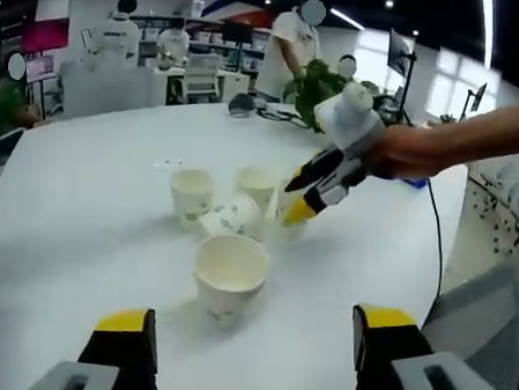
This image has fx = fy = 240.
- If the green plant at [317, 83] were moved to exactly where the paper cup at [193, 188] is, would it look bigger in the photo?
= yes
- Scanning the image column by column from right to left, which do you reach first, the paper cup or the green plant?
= the green plant
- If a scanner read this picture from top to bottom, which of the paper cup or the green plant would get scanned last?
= the paper cup
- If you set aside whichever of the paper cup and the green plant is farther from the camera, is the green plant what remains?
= no
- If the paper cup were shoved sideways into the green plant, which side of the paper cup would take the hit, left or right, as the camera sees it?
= right
